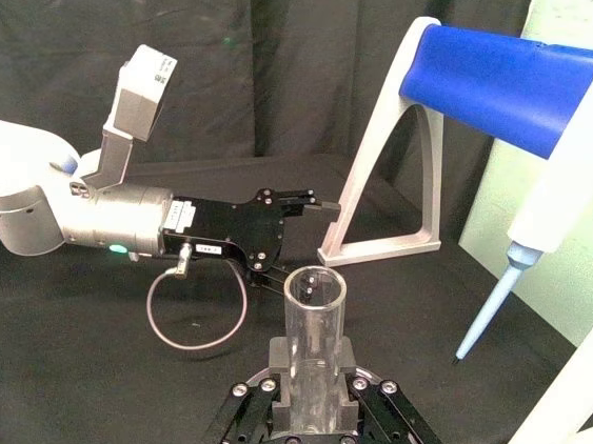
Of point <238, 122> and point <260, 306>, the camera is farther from point <238, 122>.
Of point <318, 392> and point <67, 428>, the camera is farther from point <67, 428>.
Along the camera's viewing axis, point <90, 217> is thirty-two centimetres out.
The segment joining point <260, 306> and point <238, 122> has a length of forty-three centimetres.
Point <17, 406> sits thirty-two centimetres from the camera.
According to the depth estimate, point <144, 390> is thirty-four centimetres from the camera.
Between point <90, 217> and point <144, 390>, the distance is fifteen centimetres.
